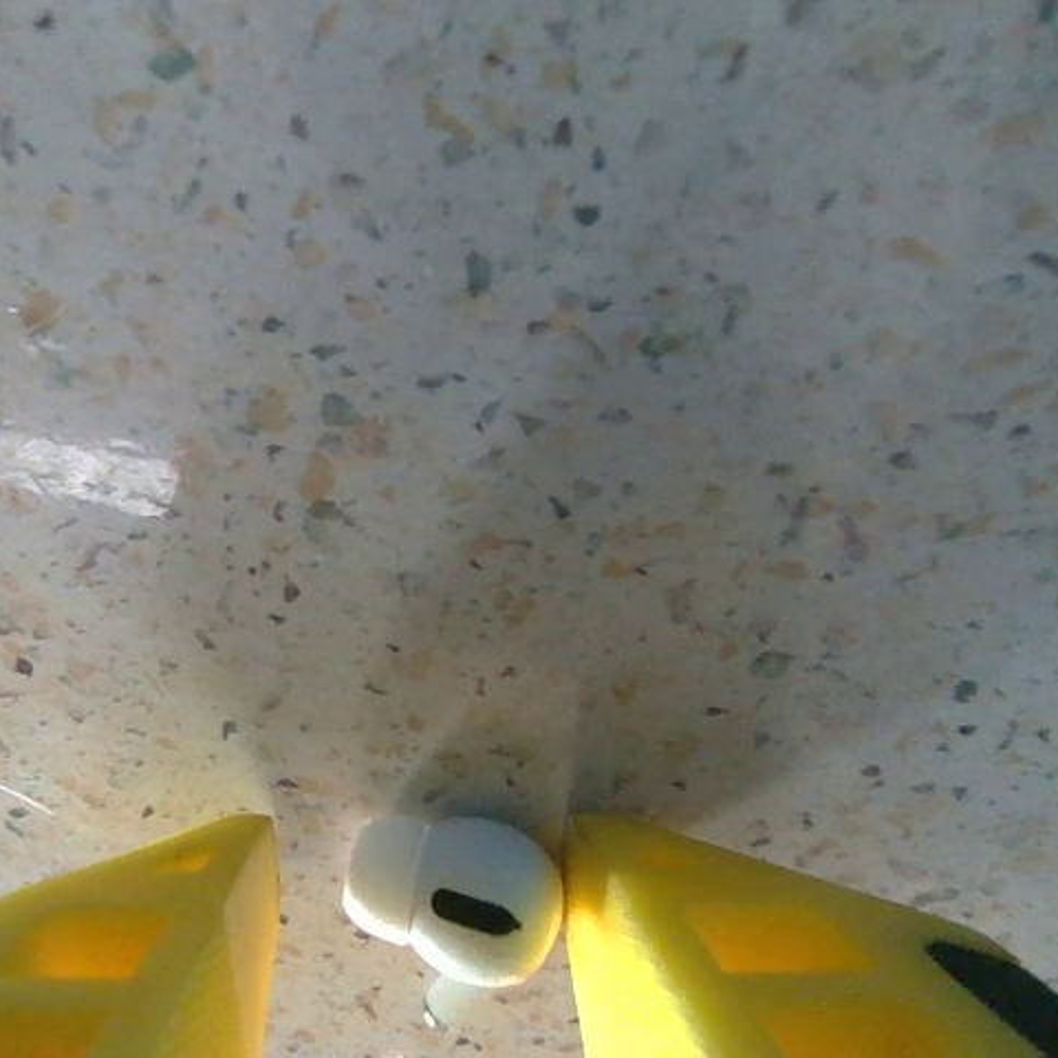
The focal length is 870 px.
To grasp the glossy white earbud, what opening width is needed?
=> Best guess: 1.8 cm.
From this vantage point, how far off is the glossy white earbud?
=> Its depth is about 8.5 cm.
